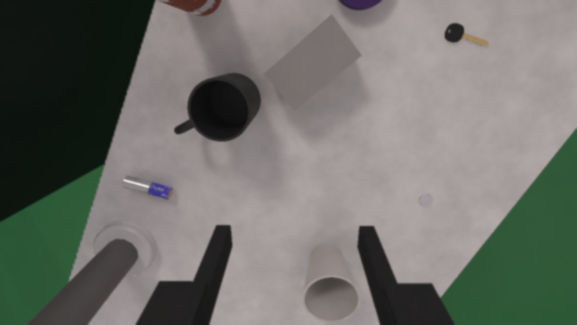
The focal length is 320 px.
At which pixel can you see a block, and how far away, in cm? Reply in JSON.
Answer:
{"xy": [313, 62], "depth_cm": 35.3}

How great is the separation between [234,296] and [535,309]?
156.9cm

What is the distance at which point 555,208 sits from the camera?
1.282 metres

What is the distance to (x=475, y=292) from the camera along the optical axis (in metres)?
1.424

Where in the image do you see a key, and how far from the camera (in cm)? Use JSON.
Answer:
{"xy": [460, 34], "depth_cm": 38.4}

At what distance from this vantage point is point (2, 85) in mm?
620

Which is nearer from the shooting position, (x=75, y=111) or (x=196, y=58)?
(x=196, y=58)

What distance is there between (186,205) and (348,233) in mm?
244

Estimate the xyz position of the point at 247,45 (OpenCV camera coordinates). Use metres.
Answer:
(-0.051, -0.145, 0.400)

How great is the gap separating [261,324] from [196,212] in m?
0.227

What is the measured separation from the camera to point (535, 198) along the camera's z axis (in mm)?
1272

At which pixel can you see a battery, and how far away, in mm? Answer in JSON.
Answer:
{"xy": [147, 187], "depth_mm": 448}

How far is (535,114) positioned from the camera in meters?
0.413

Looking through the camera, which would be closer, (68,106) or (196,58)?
(196,58)

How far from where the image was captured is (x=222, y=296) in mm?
524

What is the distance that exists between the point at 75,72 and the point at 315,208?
73.5 cm

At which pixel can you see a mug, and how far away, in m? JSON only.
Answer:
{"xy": [222, 106], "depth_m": 0.421}

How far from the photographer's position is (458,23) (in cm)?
38.1

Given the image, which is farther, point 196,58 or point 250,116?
point 196,58

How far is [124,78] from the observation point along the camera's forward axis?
3.506 ft

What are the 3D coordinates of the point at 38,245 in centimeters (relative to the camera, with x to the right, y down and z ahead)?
(-111.4, 36.7, 142.8)
